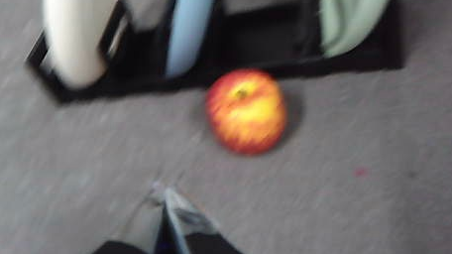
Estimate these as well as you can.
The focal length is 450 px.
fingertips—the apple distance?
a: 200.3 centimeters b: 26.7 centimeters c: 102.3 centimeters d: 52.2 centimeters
b
